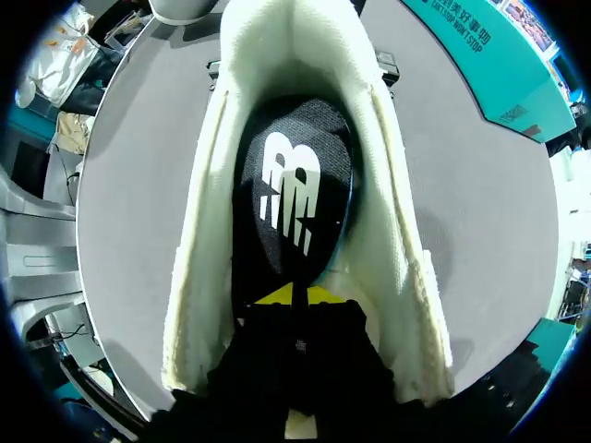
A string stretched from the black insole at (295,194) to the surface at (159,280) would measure 0.158 m.
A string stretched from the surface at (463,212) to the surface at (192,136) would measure 0.267 m.
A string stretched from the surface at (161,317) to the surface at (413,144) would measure 0.295 m.
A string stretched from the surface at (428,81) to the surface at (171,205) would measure 0.303 m.
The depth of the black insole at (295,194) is 0.103 m.
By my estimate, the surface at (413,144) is 0.146 m from the camera.
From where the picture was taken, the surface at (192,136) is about 0.156 m away.
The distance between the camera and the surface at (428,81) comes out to 0.151 m.
